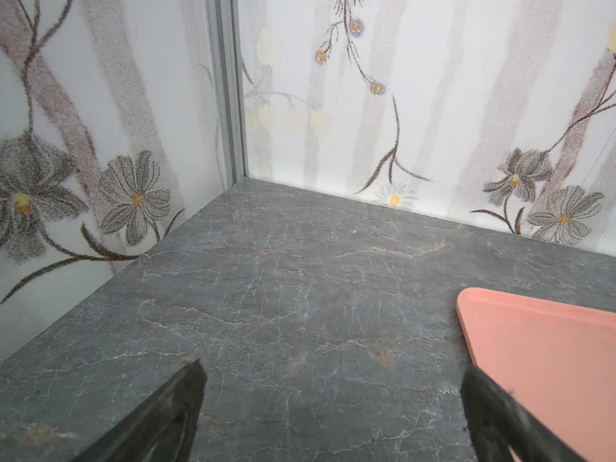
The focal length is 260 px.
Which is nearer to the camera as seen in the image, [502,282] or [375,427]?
[375,427]

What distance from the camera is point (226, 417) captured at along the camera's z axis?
0.615ft

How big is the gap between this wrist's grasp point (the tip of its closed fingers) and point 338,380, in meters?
0.131

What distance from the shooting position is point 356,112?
430 mm

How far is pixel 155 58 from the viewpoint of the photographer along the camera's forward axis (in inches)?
13.15

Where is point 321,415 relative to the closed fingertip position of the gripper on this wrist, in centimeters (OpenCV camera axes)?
(0.2, 7.5, 9.4)

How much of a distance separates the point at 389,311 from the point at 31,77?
0.372m

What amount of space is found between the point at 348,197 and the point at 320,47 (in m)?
0.239

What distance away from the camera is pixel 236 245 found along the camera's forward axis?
338 millimetres

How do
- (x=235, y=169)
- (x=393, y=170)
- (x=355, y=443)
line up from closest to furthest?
(x=355, y=443) → (x=393, y=170) → (x=235, y=169)

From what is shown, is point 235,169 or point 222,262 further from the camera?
point 235,169

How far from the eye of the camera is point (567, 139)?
0.357 metres

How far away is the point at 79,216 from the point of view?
0.957 ft

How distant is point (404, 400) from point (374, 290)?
10.9 cm

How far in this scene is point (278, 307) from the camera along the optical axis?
0.864 ft

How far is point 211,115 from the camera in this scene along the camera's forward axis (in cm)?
44.5

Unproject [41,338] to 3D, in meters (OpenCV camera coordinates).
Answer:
(-0.213, 0.081, 0.231)

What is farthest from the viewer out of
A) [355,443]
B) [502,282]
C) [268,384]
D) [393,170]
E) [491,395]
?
[393,170]

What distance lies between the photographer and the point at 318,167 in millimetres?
495

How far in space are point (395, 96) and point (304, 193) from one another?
212mm

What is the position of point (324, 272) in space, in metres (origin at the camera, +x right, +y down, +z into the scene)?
(0.022, 0.046, 0.306)

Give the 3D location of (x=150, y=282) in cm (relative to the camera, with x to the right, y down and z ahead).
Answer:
(-16.0, 4.9, 28.4)

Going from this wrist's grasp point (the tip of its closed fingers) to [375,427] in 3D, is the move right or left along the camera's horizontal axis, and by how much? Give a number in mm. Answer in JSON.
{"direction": "right", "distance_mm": 41}

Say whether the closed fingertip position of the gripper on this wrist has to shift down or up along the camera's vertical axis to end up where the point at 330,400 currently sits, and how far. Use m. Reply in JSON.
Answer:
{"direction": "down", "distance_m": 0.070}

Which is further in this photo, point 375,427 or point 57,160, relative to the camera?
point 57,160

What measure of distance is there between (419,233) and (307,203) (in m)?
0.184

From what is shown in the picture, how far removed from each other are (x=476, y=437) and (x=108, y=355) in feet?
0.841
